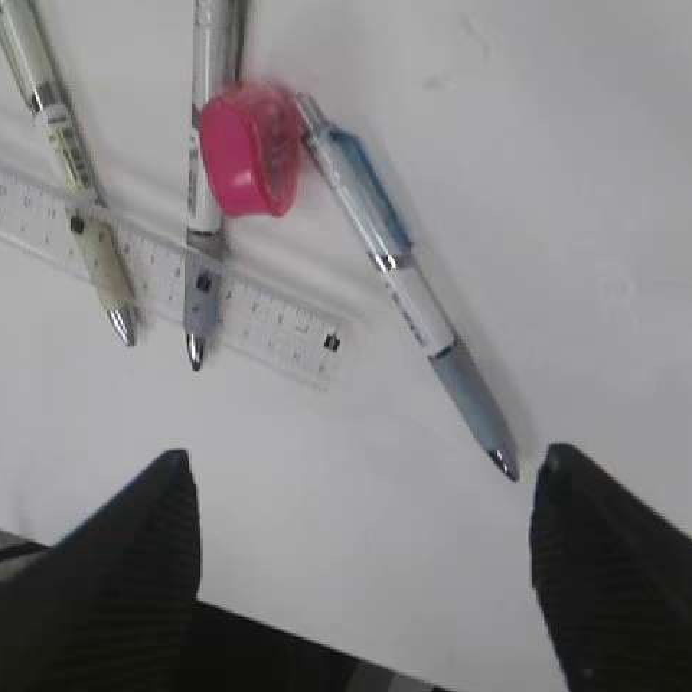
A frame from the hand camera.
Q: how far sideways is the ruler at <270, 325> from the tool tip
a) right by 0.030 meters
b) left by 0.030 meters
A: b) left by 0.030 meters
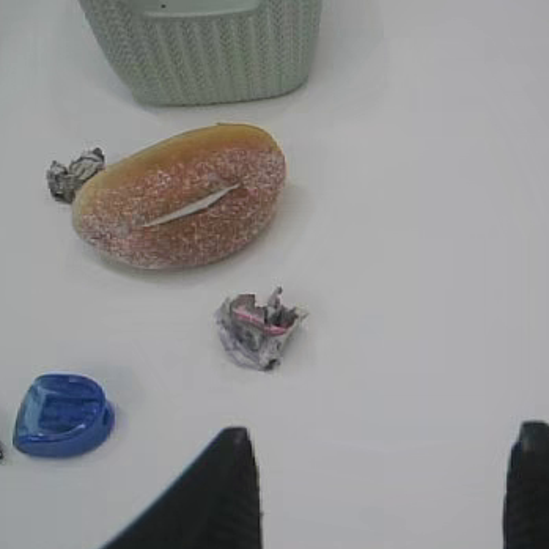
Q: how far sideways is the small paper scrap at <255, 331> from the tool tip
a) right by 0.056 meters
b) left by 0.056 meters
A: b) left by 0.056 meters
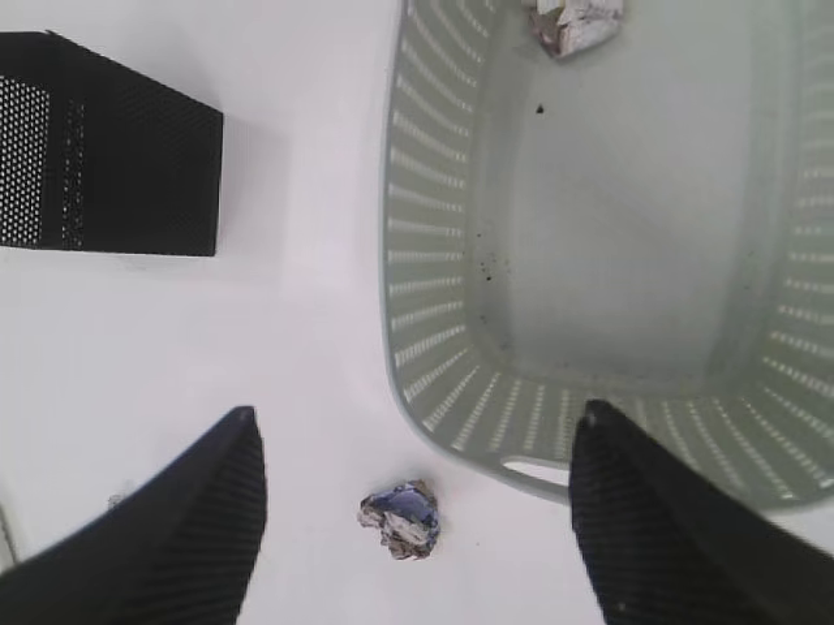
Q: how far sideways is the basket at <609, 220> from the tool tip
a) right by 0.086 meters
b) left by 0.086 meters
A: a) right by 0.086 meters
